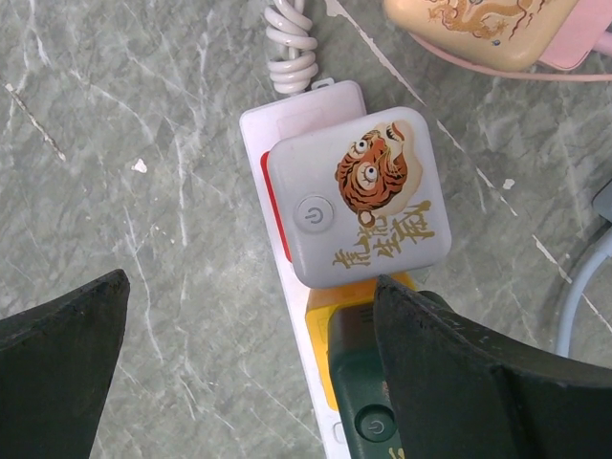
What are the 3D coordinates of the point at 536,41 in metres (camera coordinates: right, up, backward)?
(0.074, 0.061, -0.141)

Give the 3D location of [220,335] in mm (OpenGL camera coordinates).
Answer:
(-68, -84, -322)

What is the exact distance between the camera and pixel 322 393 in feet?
0.926

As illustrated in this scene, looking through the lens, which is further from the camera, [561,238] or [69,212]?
[69,212]

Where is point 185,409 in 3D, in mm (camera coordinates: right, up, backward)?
(-101, -152, -337)

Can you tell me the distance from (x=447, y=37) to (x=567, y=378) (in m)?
0.122

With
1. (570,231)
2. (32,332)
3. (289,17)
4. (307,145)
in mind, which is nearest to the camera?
(32,332)

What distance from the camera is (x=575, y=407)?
55mm

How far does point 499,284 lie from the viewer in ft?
0.955

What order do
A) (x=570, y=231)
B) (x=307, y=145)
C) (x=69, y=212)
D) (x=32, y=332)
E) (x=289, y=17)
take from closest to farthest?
(x=32, y=332) → (x=307, y=145) → (x=289, y=17) → (x=570, y=231) → (x=69, y=212)

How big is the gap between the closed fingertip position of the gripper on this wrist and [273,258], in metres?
0.158

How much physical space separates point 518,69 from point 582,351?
22.9cm

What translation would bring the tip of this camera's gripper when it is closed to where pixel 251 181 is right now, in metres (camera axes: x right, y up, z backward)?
(-0.020, 0.053, -0.151)

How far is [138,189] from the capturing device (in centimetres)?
30.9

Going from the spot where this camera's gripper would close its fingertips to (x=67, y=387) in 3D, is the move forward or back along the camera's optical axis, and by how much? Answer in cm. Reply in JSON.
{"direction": "back", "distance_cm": 5.1}

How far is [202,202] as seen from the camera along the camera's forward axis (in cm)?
30.5

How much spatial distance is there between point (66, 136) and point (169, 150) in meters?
0.088

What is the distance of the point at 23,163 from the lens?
316 mm

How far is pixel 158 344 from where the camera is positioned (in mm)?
329

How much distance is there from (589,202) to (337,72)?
18.1 cm

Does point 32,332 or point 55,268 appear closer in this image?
point 32,332

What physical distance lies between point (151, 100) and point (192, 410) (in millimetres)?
251

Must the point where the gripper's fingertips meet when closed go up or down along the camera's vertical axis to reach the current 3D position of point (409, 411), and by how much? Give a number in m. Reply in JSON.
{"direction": "down", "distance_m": 0.031}

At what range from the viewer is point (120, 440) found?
350 millimetres

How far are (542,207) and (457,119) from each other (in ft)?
0.261

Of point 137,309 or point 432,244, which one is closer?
point 432,244

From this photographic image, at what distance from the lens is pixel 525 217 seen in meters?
0.282
